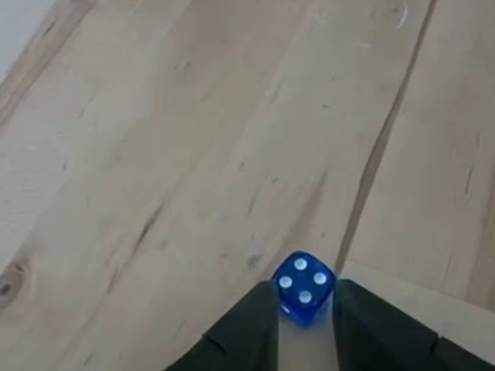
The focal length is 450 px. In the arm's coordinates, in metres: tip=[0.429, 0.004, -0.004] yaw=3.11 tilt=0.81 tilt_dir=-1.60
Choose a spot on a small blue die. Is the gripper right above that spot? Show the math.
Small blue die: at (302, 287)
Where the gripper would land: (306, 299)
Error right in the picture: about -0.001 m
Error up in the picture: about 0.003 m
Picture right, in the arm's axes = (cos(yaw), sin(yaw)) = (cos(3.11), sin(3.11)) = (-1.000, 0.032)
Picture up, in the arm's axes = (-sin(yaw), cos(yaw)) = (-0.032, -1.000)
Move = error right * picture right + error up * picture up = -0.001 * (-1.000, 0.032) + 0.003 * (-0.032, -1.000) = (0.001, -0.003) m
Goal = tip + move = (0.429, 0.004) + (0.001, -0.003) = (0.430, 0.001) m
Length of the move = sqrt(0.001^2 + (-0.003)^2) = 0.003 m
Lined up (within 0.02 m)? 0.003 < 0.02, so yes
